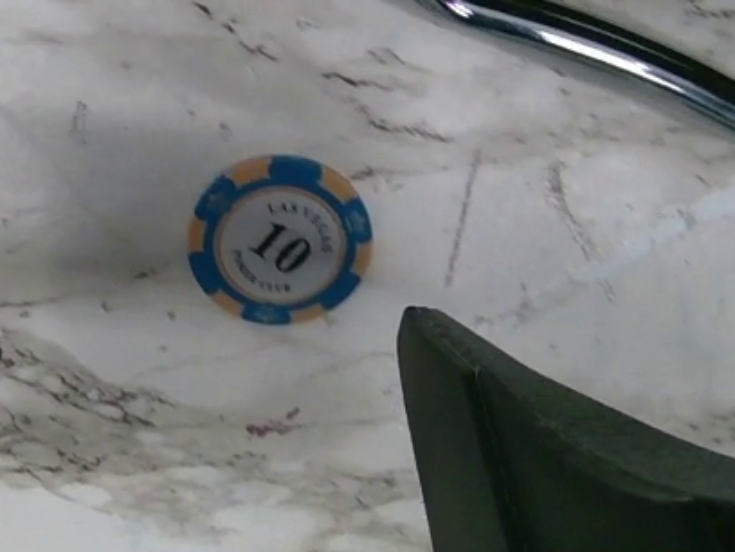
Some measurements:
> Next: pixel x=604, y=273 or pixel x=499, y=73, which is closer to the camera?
pixel x=499, y=73
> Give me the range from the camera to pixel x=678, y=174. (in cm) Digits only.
17.4
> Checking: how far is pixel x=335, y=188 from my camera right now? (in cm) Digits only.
16.4
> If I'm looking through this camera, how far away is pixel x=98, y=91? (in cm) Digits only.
14.8
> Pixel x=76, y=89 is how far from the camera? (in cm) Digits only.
14.7
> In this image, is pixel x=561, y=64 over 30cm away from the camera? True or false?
False.
